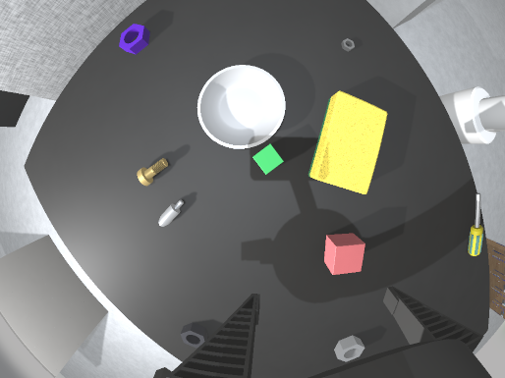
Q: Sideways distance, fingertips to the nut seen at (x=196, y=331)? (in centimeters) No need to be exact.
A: 13 centimetres to the left.
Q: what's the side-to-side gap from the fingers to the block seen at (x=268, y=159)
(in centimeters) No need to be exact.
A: 4 centimetres to the left.
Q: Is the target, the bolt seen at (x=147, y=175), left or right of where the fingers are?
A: Left.
